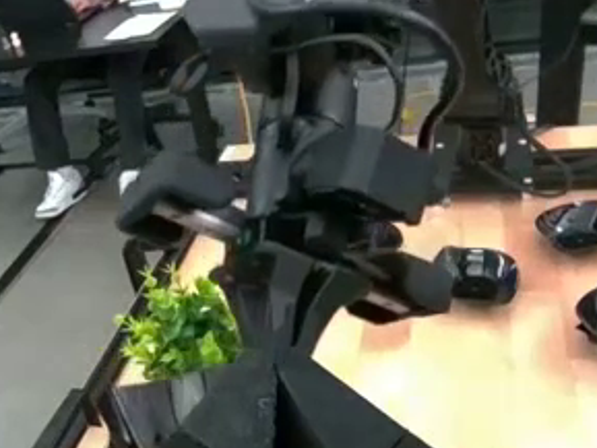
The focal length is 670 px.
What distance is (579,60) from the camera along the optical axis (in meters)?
1.210

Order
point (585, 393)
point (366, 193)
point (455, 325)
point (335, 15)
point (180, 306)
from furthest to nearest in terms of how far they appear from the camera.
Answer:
point (455, 325)
point (585, 393)
point (180, 306)
point (335, 15)
point (366, 193)

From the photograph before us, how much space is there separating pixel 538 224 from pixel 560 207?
30 mm

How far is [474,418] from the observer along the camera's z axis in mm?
576

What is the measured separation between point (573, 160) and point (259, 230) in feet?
2.210

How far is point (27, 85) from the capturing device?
238.7 cm

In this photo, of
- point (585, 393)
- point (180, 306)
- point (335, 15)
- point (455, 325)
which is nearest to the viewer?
point (335, 15)

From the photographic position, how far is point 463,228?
827 millimetres

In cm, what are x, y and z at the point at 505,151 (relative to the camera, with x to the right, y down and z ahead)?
(25.8, -9.0, 89.9)

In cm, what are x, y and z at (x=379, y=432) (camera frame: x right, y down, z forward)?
(0.9, 2.3, 7.5)

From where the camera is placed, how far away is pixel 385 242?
387 mm

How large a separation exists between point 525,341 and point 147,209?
43.8 cm

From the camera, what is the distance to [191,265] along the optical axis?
0.821 m

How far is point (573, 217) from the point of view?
76.4 centimetres

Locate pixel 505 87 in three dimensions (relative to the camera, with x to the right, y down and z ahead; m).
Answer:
(0.239, -0.159, 0.837)

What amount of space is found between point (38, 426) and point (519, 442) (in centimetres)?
139.2

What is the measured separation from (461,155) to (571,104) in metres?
0.420

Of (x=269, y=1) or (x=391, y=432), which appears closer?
(x=391, y=432)

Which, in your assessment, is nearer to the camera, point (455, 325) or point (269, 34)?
point (269, 34)

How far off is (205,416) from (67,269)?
2.303 metres

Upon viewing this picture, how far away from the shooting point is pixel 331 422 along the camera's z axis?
7.7 cm

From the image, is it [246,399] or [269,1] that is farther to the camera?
[269,1]

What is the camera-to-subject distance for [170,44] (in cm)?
221.2
